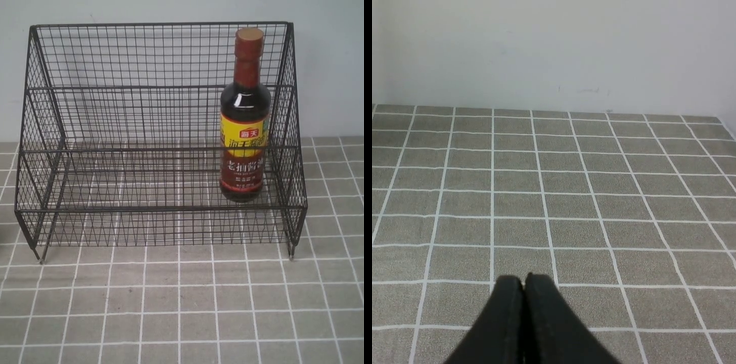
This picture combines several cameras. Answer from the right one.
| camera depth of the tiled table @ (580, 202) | 431 mm |
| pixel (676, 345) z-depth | 307 mm |
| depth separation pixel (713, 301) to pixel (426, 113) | 219 mm |
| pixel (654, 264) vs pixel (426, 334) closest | pixel (426, 334) |
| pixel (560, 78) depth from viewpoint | 575 mm |
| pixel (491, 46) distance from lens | 545 mm |
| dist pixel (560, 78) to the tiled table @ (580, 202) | 206 mm |
